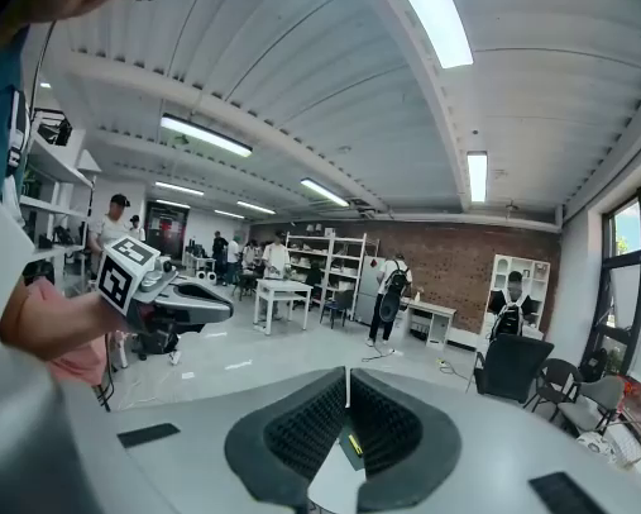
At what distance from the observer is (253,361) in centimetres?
234.9

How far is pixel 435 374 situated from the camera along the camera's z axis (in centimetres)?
234.2

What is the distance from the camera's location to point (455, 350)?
3287 mm

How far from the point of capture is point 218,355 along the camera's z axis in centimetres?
233.3

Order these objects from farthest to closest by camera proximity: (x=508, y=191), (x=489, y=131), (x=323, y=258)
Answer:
(x=323, y=258) → (x=508, y=191) → (x=489, y=131)

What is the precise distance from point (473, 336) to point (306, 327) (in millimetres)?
3842

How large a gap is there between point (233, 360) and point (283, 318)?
211.0cm

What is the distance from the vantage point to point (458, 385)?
78.39 inches

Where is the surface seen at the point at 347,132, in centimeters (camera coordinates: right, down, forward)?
(35.1, -187.3, 259.8)

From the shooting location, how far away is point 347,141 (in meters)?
2.820

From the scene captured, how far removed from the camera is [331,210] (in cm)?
612.9

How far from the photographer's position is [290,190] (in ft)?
18.487

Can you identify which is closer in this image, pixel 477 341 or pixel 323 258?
pixel 477 341

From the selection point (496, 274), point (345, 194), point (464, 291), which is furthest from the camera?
point (345, 194)

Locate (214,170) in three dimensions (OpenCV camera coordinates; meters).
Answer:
(-2.819, -2.291, 4.630)

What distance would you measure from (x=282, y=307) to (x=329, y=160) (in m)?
3.815

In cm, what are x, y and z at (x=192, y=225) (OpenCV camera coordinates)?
(-467.9, -118.3, 647.0)

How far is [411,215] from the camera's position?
441.5cm

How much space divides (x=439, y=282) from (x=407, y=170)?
2.743m

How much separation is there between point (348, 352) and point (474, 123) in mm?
3796

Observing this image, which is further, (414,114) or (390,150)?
(390,150)

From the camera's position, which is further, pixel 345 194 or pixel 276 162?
pixel 345 194

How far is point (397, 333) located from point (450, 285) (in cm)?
173.8
